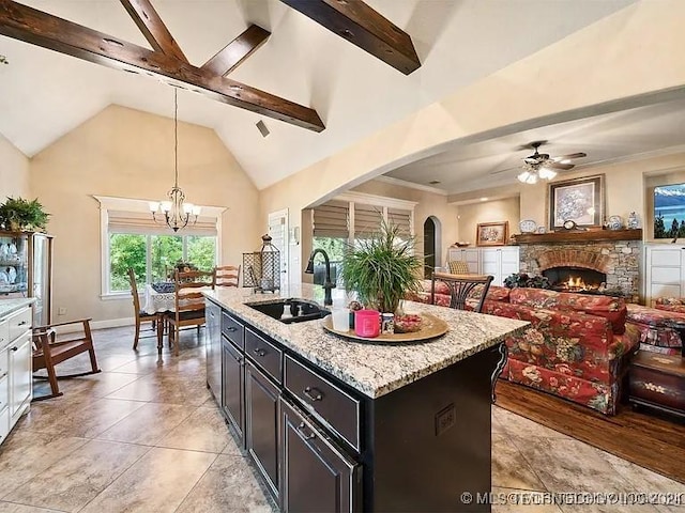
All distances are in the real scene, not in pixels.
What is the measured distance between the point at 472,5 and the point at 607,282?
18.4 feet

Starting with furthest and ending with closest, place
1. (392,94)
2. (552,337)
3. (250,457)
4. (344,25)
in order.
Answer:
(392,94) > (552,337) > (344,25) > (250,457)

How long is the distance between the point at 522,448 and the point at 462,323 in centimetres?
114

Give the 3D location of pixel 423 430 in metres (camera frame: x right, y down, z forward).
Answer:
(0.27, 0.59, 1.06)

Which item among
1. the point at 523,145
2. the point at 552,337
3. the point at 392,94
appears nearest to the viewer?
the point at 552,337

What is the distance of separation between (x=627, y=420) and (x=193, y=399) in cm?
350

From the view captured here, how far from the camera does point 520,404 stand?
2.61 m

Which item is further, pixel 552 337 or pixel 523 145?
pixel 523 145

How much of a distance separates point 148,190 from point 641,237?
859 cm

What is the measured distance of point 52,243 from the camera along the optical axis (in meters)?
4.81

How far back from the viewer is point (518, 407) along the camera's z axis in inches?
101

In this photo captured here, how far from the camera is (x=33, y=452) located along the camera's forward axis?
2018mm

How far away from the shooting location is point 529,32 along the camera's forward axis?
2232 millimetres

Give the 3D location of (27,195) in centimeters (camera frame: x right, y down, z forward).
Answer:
(-461, -90, 455)

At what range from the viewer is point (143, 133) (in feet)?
18.2

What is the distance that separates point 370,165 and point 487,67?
160cm

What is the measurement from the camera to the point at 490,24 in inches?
90.4

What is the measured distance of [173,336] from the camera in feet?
14.7

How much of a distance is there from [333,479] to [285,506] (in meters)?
0.55

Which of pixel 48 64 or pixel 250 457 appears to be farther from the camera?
pixel 48 64

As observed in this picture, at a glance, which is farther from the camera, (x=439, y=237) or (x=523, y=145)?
(x=439, y=237)

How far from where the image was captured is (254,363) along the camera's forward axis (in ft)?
5.62

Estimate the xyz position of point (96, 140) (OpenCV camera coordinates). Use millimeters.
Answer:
(-4065, -1922, 5148)
